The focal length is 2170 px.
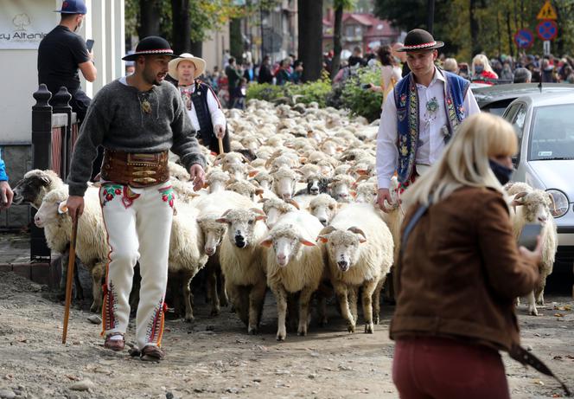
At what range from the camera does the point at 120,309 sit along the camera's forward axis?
44.3 feet

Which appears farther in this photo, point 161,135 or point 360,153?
point 360,153

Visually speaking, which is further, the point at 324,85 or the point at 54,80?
the point at 324,85

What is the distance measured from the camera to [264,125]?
139 ft

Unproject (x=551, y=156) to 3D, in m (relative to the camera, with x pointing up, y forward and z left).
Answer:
(0.41, 20.58, -2.51)

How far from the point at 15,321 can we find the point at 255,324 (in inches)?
107

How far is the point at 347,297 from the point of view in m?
17.8

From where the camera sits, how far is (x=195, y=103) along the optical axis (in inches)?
878

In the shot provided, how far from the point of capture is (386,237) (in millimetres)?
18156

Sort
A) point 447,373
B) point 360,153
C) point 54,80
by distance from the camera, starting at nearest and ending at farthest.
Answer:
point 447,373, point 54,80, point 360,153

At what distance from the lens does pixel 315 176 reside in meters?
23.8

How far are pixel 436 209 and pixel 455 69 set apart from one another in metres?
33.5

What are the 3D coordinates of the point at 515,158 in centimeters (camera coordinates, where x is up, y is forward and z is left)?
(40, 2109, -223)

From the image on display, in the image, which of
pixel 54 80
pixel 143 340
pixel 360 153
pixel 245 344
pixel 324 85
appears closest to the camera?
pixel 143 340

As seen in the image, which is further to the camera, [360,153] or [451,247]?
[360,153]

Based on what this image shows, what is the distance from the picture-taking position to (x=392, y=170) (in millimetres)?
14234

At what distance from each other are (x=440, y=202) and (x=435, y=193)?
0.04 metres

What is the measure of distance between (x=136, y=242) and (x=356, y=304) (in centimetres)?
488

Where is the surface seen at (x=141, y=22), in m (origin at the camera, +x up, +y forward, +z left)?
(5.16, 63.06, 4.24)

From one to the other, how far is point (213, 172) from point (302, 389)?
10.8 meters

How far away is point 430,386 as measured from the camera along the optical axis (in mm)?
7125

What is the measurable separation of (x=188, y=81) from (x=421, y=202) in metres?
14.8

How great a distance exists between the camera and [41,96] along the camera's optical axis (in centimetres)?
1787
